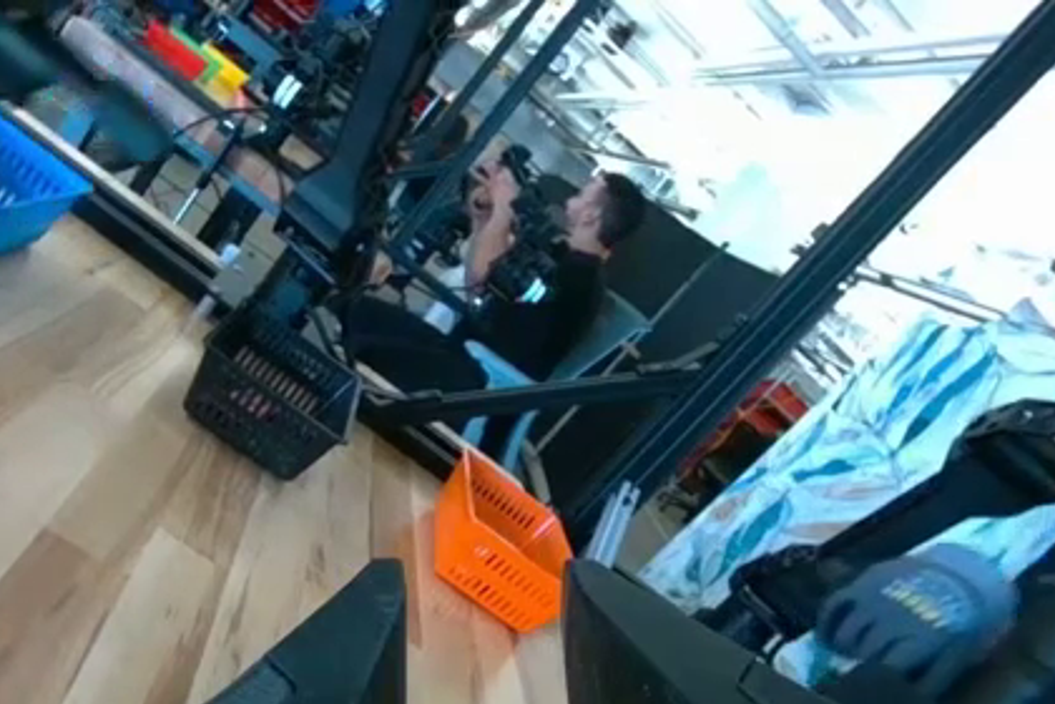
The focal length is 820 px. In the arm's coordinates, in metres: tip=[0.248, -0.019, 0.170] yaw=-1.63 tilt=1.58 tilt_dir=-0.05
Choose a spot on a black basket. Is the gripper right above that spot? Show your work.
Black basket: at (272, 398)
Going straight down, the gripper lands: below the image
Offset right in the image ≈ -0.036 m
Offset up in the image ≈ 0.414 m
Image right, in the arm's axes = (cos(yaw), sin(yaw)) = (cos(-1.63), sin(-1.63)) = (-0.059, -0.998)
Image up, in the arm's axes = (-sin(yaw), cos(yaw)) = (0.998, -0.059)
Move = offset right × image right + offset up × image up = -0.036 × (-0.059, -0.998) + 0.414 × (0.998, -0.059) = (0.415, 0.012) m
Goal = tip + move = (0.248, -0.019) + (0.415, 0.012) = (0.663, -0.007) m
Length of the move = √(0.415² + 0.012²) = 0.415 m
Lined up (within 0.02 m)? 0.415 ≥ 0.02, so no
